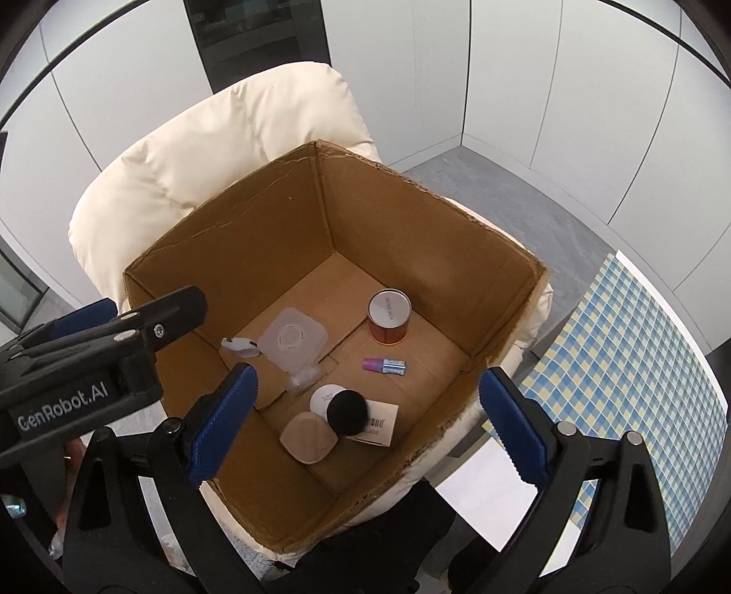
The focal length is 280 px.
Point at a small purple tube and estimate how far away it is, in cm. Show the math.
Position in the image: (385, 364)
Opposite edges: (362, 363), (406, 368)
Apparent size = √((406 - 362)² + (368 - 363)²) = 44 px
Real size ≈ 5.8 cm
Depth = focal length × real size / apparent size = 280 × 5.8 / 44 = 36.9 cm
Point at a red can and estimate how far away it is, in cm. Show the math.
Position in the image: (389, 315)
Opposite edges: (368, 316), (410, 316)
Apparent size = 410 - 368 = 42 px
Real size ≈ 5.2 cm
Depth = focal length × real size / apparent size = 280 × 5.2 / 42 = 34.7 cm
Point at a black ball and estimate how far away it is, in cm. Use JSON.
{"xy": [346, 411], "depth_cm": 29.5}
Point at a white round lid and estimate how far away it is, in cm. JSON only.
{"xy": [325, 396], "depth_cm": 33.2}
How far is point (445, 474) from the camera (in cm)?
26.5
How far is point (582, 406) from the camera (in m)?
0.267
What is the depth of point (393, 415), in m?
0.292
